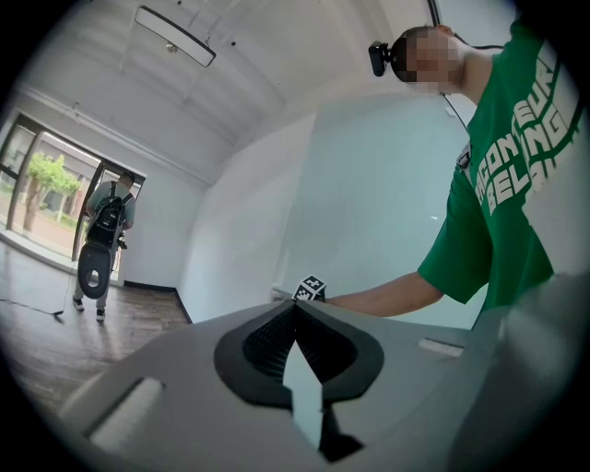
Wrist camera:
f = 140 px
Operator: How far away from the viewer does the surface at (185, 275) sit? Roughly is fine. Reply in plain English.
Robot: From where the picture was taken, the surface at (185, 275) is about 1.77 meters away.
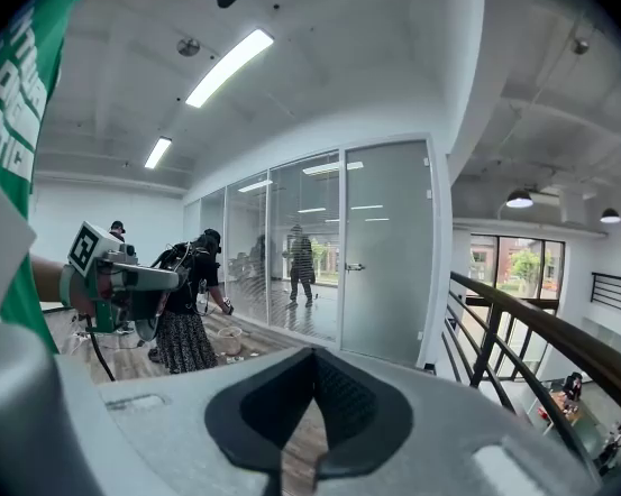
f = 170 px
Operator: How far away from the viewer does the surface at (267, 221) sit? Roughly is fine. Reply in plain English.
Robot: From where the picture was taken, the surface at (267, 221) is about 2.24 meters away.
